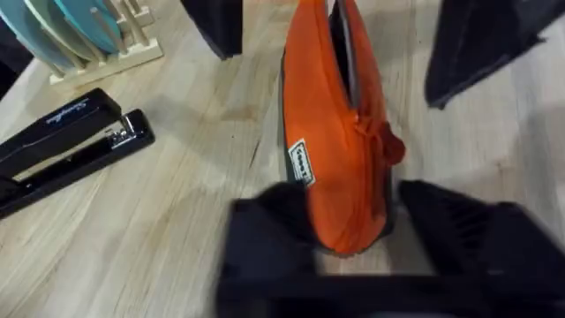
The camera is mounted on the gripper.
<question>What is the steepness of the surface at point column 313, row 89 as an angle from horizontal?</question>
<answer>71°</answer>
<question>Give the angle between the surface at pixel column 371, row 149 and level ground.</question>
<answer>36°</answer>
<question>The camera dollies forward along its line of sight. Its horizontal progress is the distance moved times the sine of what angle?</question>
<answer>30°</answer>
